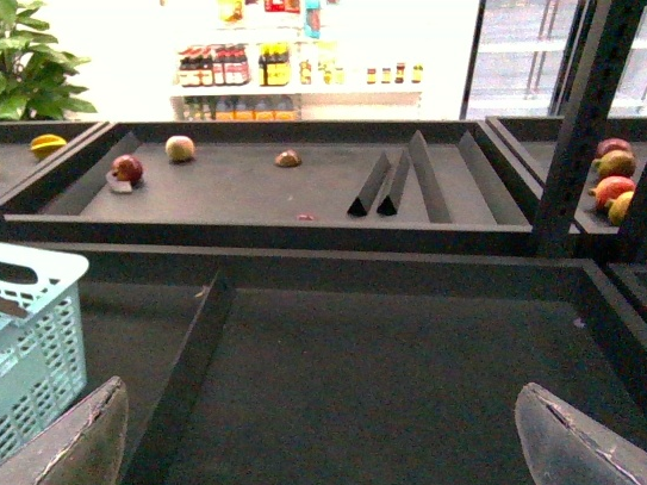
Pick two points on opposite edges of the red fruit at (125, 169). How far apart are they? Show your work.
True span ~ 7.7 cm
Edge pixels: (112, 169), (142, 169)
Span in pixels = 142 - 112 = 30 px
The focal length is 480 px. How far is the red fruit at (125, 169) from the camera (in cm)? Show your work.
Depth = focal length * true span / span in pixels = 480 * 7.7 / 30 = 123.2 cm
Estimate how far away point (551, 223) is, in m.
0.771
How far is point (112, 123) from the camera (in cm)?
156.3
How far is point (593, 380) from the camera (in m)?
0.643
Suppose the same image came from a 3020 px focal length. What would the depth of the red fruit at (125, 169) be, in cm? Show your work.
Depth = focal length * true span / span in pixels = 3020 * 7.7 / 30 = 775.1 cm
